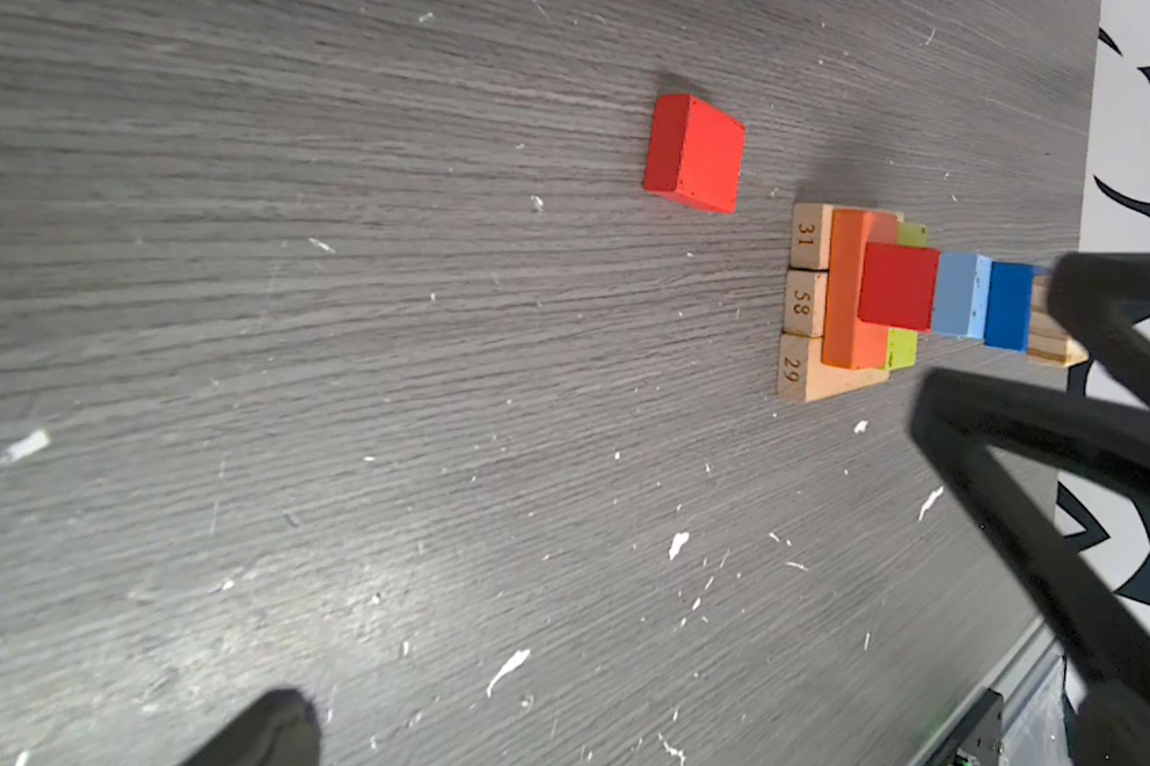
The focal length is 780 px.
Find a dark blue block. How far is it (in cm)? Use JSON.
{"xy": [1007, 326], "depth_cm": 28.7}
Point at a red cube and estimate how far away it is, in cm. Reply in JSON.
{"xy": [698, 137], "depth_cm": 24.2}
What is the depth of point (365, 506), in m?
0.186
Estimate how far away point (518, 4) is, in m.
0.205
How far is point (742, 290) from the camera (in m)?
0.295
